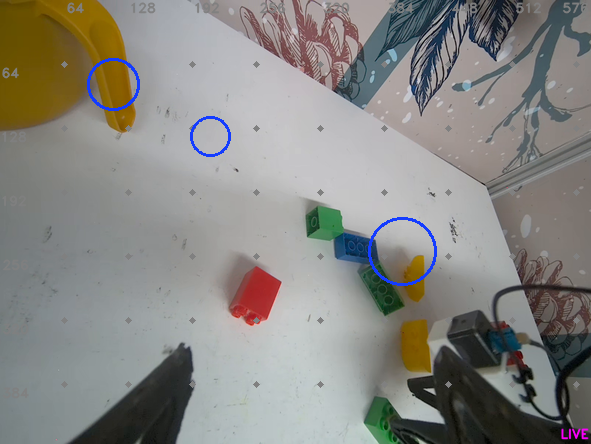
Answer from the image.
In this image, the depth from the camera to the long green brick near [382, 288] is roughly 0.343 m.
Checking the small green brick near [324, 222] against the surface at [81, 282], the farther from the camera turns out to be the small green brick near [324, 222].
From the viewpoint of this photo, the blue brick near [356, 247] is 0.347 m away.
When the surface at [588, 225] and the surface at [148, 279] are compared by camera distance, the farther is the surface at [588, 225].
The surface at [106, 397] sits 0.194 m from the camera.
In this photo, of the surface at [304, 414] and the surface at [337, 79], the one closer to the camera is the surface at [304, 414].
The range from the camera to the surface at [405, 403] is 0.318 m.
